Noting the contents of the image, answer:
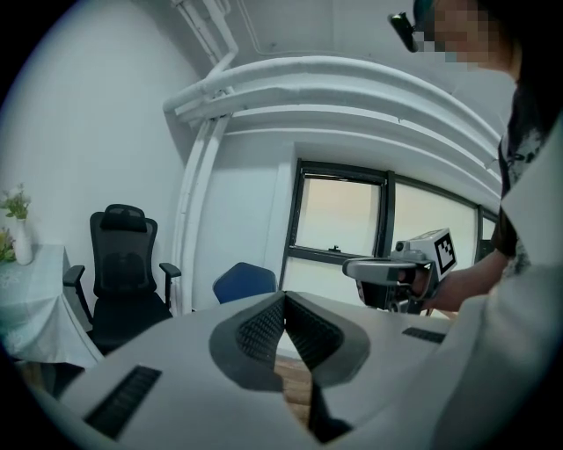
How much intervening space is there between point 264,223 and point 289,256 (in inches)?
16.73

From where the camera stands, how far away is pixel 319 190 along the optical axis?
1.257 m

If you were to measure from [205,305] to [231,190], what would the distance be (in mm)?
1142

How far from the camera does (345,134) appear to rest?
0.889 m

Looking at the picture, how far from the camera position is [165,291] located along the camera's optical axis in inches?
26.40

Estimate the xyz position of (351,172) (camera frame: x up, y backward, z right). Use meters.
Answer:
(0.490, -1.109, 0.642)

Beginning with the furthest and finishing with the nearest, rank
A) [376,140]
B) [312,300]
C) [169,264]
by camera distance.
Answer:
1. [376,140]
2. [169,264]
3. [312,300]

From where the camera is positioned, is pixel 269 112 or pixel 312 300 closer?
pixel 312 300

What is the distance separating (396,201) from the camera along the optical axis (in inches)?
41.41

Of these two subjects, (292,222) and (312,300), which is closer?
(312,300)

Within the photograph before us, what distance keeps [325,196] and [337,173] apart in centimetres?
24.3

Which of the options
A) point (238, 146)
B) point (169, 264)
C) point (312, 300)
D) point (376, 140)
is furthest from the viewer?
point (238, 146)

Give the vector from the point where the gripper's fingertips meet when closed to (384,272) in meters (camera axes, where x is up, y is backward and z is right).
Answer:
(-0.015, -0.048, 0.140)

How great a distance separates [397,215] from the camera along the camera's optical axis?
104.2cm

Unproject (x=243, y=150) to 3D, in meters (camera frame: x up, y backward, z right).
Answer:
(0.678, -1.086, -0.358)

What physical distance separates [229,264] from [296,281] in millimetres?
648

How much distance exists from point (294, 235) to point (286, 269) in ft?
1.116

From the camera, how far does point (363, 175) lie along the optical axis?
1.078 metres

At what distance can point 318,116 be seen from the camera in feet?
2.890

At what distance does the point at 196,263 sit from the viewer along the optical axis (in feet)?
3.681

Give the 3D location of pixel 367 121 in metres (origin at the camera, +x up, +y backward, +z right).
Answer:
(0.826, -0.788, 0.674)

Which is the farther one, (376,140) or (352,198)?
(352,198)

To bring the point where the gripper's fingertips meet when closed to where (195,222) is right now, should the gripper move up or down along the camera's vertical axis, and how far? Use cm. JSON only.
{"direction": "up", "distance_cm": 7.0}

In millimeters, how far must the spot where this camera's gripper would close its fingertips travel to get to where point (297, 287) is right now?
1245

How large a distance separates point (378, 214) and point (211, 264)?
1621 mm

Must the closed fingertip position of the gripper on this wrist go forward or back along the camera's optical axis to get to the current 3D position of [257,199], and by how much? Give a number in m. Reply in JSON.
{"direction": "forward", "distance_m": 0.910}

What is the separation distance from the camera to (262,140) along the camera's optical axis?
1.049m
